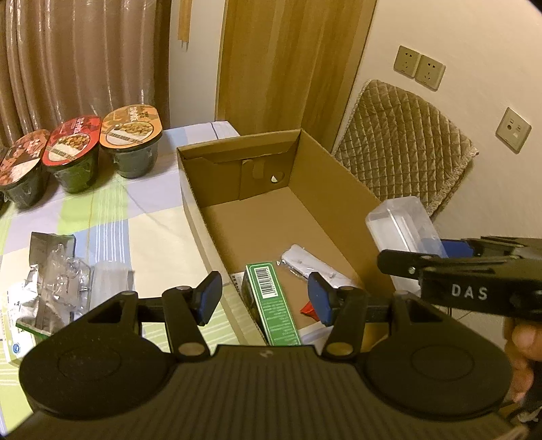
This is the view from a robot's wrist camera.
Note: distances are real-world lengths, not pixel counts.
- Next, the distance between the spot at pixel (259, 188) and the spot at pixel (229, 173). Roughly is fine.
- approximately 3 inches
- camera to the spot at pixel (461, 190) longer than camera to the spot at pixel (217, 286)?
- yes
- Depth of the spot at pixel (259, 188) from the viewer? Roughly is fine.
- approximately 18 inches
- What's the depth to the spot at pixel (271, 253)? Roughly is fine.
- approximately 15 inches
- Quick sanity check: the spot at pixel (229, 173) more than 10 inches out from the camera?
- yes
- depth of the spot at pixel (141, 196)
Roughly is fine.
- approximately 17 inches
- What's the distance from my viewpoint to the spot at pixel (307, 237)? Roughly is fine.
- approximately 16 inches
